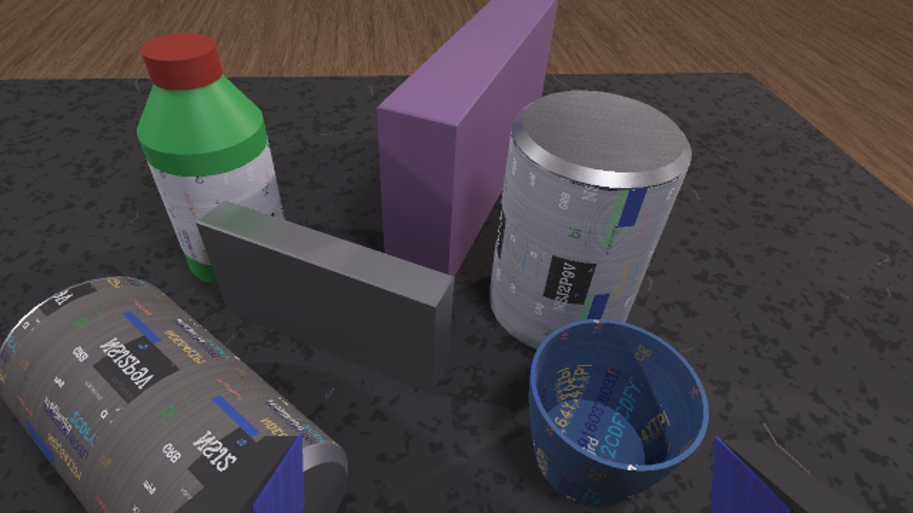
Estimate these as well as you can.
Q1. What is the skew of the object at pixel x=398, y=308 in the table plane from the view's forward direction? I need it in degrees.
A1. 70 degrees

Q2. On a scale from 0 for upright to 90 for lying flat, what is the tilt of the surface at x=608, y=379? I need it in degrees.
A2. 12 degrees

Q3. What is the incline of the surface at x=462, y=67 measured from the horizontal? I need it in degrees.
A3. 0 degrees

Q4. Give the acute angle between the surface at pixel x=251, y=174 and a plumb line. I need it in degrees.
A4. 0 degrees

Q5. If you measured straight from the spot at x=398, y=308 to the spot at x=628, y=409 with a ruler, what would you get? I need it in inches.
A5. 4.4 inches

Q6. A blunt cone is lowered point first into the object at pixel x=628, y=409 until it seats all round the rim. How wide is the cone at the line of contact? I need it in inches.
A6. 2.4 inches

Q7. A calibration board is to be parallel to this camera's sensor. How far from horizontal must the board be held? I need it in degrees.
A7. 47 degrees

